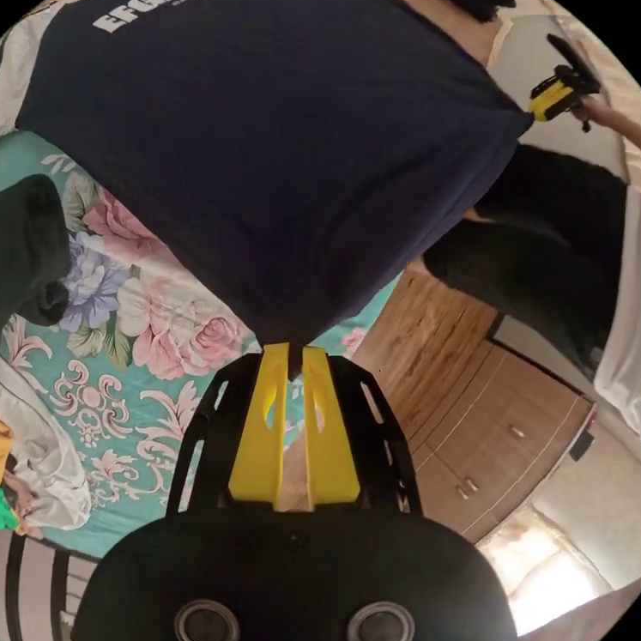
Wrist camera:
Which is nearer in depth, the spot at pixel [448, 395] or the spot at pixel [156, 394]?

The spot at pixel [156, 394] sits closer.

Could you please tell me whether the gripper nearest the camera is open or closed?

Closed, pinching dark fabric.

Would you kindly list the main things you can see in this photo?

I can see two yellow-and-black grippers, a navy garment with white lettering, a floral bedsheet, other clothes or fabrics, part of a person, a wooden floor and brown cabinets.

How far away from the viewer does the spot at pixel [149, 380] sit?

That's 0.28 m.

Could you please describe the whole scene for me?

A navy garment with white lettering is stretched between two yellow-and-black grippers above a teal sheet with pink and purple flowers. Other fabrics lie on the left, and part of a person in dark legwear is visible on the right, with a hand holding the farther gripper. Beyond the sheet there is a wood-look floor, brown cabinets with handles and a bright patch of light at the lower right.

